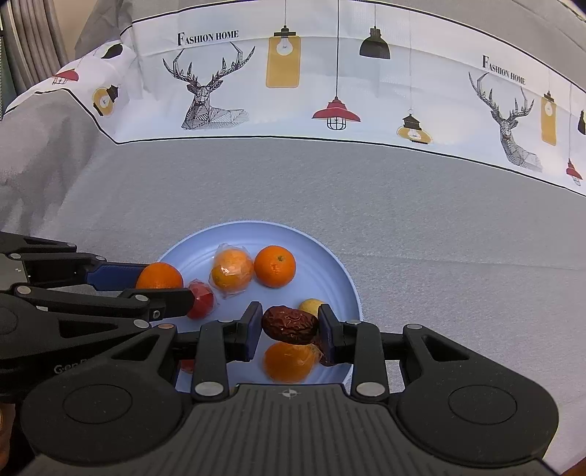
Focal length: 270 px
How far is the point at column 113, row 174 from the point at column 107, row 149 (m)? about 0.089 metres
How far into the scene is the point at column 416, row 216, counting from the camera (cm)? about 30.8 centimetres
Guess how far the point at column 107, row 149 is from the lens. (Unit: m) about 0.407 metres
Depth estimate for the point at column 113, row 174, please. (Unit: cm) about 37.2 centimetres
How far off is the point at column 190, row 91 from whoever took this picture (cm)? about 45.7 centimetres
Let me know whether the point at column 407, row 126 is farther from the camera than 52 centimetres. no
